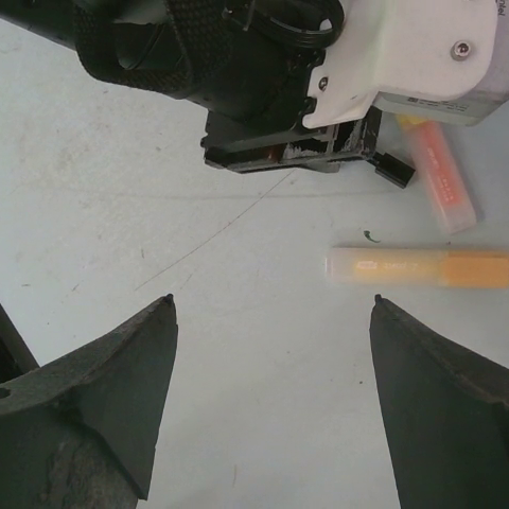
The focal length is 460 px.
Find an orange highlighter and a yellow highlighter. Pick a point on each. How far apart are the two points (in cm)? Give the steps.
Orange highlighter: at (431, 153), depth ≈ 29.1 cm
Yellow highlighter: at (456, 269), depth ≈ 28.5 cm
Gap across the image ≈ 7.5 cm
Depth gap = 29.1 − 28.5 = 0.6 cm
Distance = √(gap across the image² + depth gap²) = √(7.5² + 0.6²) = 7.5 cm
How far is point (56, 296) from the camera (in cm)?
33.7
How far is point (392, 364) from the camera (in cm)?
12.0
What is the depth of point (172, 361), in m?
0.143
